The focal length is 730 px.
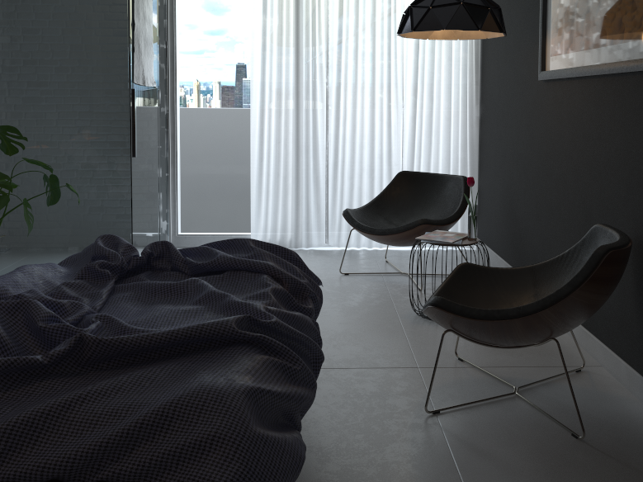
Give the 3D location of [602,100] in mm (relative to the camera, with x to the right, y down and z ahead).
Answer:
(1305, -651, 3296)

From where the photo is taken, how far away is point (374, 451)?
102 inches

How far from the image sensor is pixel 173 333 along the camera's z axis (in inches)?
78.6

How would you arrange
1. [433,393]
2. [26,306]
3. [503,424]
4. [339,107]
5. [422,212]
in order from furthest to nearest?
[339,107]
[422,212]
[433,393]
[503,424]
[26,306]

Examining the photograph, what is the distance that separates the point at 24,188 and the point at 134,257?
90.7 inches

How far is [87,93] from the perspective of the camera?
462cm

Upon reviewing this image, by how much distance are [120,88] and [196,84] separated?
50.8 inches

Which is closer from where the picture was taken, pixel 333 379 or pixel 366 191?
pixel 333 379

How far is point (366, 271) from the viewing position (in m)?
5.23

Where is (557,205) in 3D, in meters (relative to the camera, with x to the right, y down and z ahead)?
(1.30, -0.20, 3.96)

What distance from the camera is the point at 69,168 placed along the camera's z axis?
4.71 m

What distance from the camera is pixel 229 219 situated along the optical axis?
6053 mm

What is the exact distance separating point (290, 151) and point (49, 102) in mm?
1928

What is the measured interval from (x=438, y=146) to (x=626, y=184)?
2.82 meters

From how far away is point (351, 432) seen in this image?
2740 millimetres

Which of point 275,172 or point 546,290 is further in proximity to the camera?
point 275,172

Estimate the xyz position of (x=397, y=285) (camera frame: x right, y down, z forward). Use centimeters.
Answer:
(50, 29, 482)

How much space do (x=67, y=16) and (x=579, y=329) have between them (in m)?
3.54

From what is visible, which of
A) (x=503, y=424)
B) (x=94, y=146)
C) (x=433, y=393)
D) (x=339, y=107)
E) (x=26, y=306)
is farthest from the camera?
(x=339, y=107)

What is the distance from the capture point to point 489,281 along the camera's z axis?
3.33 metres

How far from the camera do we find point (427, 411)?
2.88m

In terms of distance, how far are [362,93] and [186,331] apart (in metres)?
4.04

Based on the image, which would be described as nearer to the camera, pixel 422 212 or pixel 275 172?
pixel 422 212
